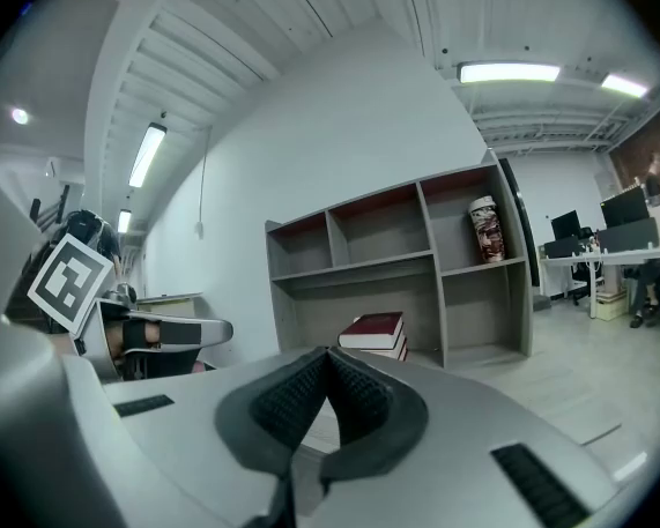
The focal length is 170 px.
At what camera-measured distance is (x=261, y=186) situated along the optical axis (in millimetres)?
969

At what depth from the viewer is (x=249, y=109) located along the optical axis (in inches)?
45.08

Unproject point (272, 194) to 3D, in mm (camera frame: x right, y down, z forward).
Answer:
(-328, -392, 922)

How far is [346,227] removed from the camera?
70.2cm

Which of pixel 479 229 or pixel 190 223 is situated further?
pixel 190 223

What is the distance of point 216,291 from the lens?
3.875ft

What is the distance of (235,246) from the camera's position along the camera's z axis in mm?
1072

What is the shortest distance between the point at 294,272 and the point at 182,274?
1.614 metres

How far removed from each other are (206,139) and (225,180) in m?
1.069

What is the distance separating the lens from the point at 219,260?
117.2 centimetres

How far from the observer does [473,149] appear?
1.555ft

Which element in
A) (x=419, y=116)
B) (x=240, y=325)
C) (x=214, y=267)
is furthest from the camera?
(x=214, y=267)

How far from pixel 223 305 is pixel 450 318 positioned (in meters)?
1.332

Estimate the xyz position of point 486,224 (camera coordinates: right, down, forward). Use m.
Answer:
(0.453, -0.112, 0.401)

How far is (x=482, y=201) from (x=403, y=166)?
1.067 ft

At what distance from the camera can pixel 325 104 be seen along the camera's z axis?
2.557 ft

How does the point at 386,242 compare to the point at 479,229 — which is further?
the point at 386,242

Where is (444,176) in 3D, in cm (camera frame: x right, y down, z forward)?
(33.0, -25.3, 41.8)

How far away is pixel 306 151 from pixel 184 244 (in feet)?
5.447

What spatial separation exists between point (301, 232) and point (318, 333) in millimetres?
466

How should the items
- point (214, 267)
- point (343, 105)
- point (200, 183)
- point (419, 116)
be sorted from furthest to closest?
point (200, 183)
point (214, 267)
point (343, 105)
point (419, 116)

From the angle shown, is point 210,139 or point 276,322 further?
point 210,139

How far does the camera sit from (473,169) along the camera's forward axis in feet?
1.226
